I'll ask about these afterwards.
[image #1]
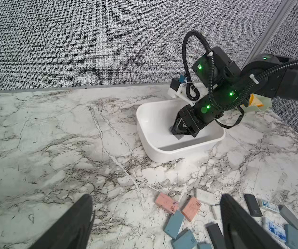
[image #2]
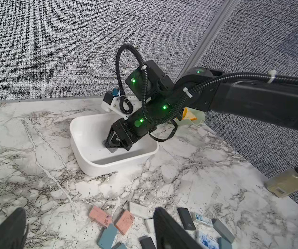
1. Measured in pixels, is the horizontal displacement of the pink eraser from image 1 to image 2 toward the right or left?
left
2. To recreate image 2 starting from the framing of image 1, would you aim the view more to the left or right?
right
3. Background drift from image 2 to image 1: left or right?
right
